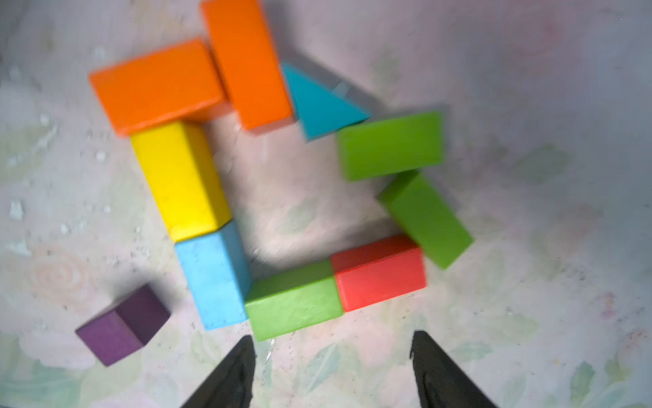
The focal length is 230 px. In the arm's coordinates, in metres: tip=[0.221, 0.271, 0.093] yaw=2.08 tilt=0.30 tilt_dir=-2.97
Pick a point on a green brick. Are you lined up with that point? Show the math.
Green brick: pixel (293, 301)
Going straight down, the gripper lands at: (319, 269)
Offset right in the picture ~ -0.018 m
Offset up in the picture ~ -0.016 m
Picture right, in the arm's axes = (cos(yaw), sin(yaw)) = (cos(2.08), sin(2.08)) = (-0.487, 0.873)
Picture up, in the arm's axes = (-sin(yaw), cos(yaw)) = (-0.873, -0.487)
Move = offset right * picture right + offset up * picture up = -0.018 * (-0.487, 0.873) + (-0.016) * (-0.873, -0.487) = (0.023, -0.008) m
Target = tip + move = (0.221, 0.271) + (0.023, -0.008) = (0.244, 0.263) m
Length of the move = sqrt(0.023**2 + (-0.008)**2) = 0.024 m
Lined up (within 0.02 m)? 0.024 >= 0.02, so no
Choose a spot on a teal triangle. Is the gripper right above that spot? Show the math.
Teal triangle: pixel (324, 112)
Going straight down, the gripper lands at: (319, 269)
Offset right in the picture ~ 0.003 m
Offset up in the picture ~ 0.093 m
Picture right, in the arm's axes = (cos(yaw), sin(yaw)) = (cos(2.08), sin(2.08)) = (-0.487, 0.873)
Picture up, in the arm's axes = (-sin(yaw), cos(yaw)) = (-0.873, -0.487)
Move = offset right * picture right + offset up * picture up = 0.003 * (-0.487, 0.873) + 0.093 * (-0.873, -0.487) = (-0.083, -0.043) m
Target = tip + move = (0.221, 0.271) + (-0.083, -0.043) = (0.138, 0.228) m
Length of the move = sqrt((-0.083)**2 + (-0.043)**2) = 0.093 m
Lined up (within 0.02 m)? 0.093 >= 0.02, so no
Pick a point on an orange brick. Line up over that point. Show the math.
Orange brick: pixel (164, 87)
Going straight down, the gripper lands at: (319, 269)
Offset right in the picture ~ -0.081 m
Offset up in the picture ~ 0.104 m
Picture right, in the arm's axes = (cos(yaw), sin(yaw)) = (cos(2.08), sin(2.08)) = (-0.487, 0.873)
Picture up, in the arm's axes = (-sin(yaw), cos(yaw)) = (-0.873, -0.487)
Move = offset right * picture right + offset up * picture up = -0.081 * (-0.487, 0.873) + 0.104 * (-0.873, -0.487) = (-0.051, -0.121) m
Target = tip + move = (0.221, 0.271) + (-0.051, -0.121) = (0.170, 0.150) m
Length of the move = sqrt((-0.051)**2 + (-0.121)**2) = 0.131 m
Already lined up (within 0.02 m)? 0.131 >= 0.02, so no
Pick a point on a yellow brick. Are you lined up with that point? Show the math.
Yellow brick: pixel (173, 152)
Going straight down, the gripper lands at: (319, 269)
Offset right in the picture ~ -0.081 m
Offset up in the picture ~ 0.073 m
Picture right, in the arm's axes = (cos(yaw), sin(yaw)) = (cos(2.08), sin(2.08)) = (-0.487, 0.873)
Picture up, in the arm's axes = (-sin(yaw), cos(yaw)) = (-0.873, -0.487)
Move = offset right * picture right + offset up * picture up = -0.081 * (-0.487, 0.873) + 0.073 * (-0.873, -0.487) = (-0.024, -0.106) m
Target = tip + move = (0.221, 0.271) + (-0.024, -0.106) = (0.197, 0.165) m
Length of the move = sqrt((-0.024)**2 + (-0.106)**2) = 0.109 m
Lined up (within 0.02 m)? 0.109 >= 0.02, so no
